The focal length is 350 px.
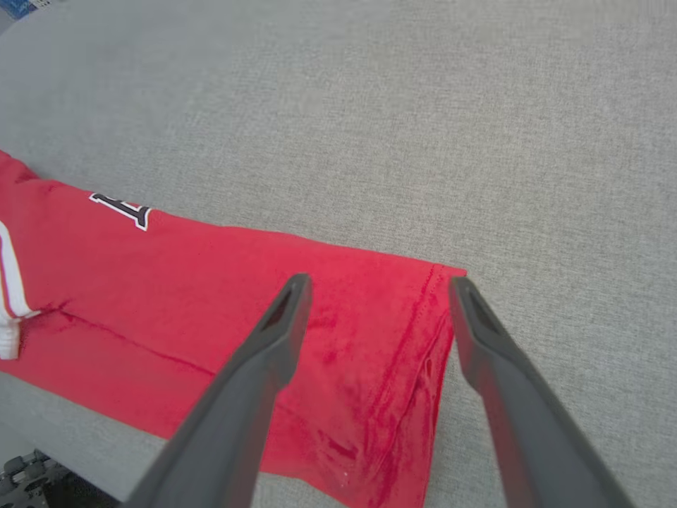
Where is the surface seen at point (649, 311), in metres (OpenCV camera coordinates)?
(0.156, 0.029, 0.159)

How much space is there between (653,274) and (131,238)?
1.047ft

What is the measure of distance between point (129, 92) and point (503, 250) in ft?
1.13

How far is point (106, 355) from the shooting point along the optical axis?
234 mm

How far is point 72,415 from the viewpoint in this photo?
24.3 centimetres

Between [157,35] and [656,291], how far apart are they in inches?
17.85

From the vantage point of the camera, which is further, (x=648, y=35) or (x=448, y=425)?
(x=648, y=35)

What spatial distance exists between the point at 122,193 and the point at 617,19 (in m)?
0.38

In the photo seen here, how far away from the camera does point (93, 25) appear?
400mm

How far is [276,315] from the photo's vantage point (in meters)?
0.09

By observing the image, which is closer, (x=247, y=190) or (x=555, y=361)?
(x=555, y=361)

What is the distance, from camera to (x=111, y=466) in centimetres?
22.3

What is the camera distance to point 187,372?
21.6 centimetres

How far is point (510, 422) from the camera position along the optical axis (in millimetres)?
63

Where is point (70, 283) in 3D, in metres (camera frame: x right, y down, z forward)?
(-0.186, 0.020, 0.250)

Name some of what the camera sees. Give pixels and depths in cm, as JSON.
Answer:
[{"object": "garment", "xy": [213, 297], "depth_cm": 22.2}]

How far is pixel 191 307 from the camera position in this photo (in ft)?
0.73
